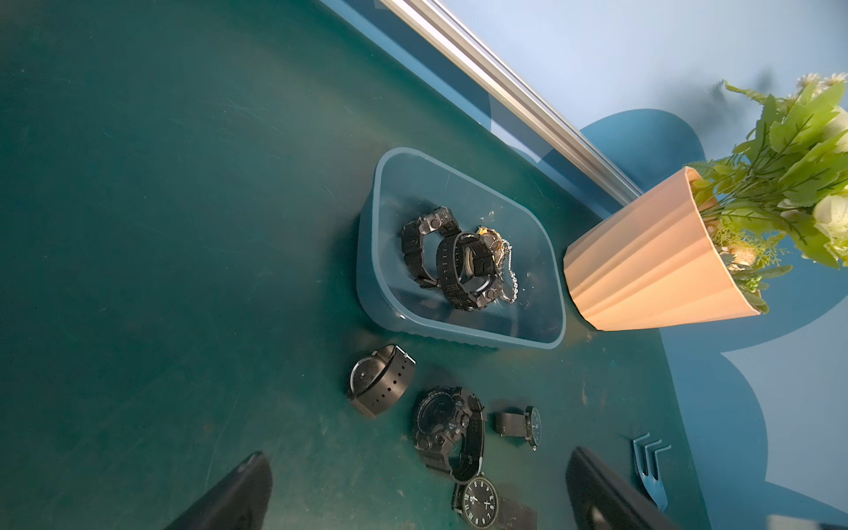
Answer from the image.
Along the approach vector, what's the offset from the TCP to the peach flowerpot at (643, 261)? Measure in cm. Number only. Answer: 28.2
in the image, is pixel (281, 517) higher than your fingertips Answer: no
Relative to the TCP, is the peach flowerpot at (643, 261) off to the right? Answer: yes
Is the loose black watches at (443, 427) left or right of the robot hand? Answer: right
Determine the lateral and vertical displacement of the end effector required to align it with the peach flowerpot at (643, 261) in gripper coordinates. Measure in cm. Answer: right by 28.5 / down by 6.6
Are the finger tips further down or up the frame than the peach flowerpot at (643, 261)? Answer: down
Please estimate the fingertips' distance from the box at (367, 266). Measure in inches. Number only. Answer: 5.8
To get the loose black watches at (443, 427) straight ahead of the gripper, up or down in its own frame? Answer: down
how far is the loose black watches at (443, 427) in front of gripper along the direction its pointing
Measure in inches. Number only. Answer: 3.8
